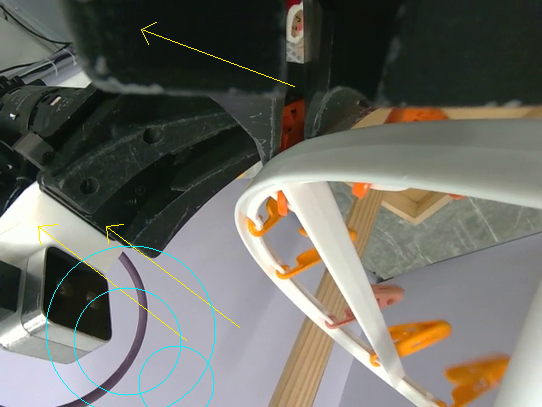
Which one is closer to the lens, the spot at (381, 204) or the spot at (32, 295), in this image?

The spot at (32, 295)

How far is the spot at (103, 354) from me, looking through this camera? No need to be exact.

~60 centimetres

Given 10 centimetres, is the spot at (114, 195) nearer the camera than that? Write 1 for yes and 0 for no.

0

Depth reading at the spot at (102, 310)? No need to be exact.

~16 centimetres

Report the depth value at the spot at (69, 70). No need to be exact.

~80 centimetres

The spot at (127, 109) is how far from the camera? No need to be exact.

~15 centimetres

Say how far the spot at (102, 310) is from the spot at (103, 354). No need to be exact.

~55 centimetres

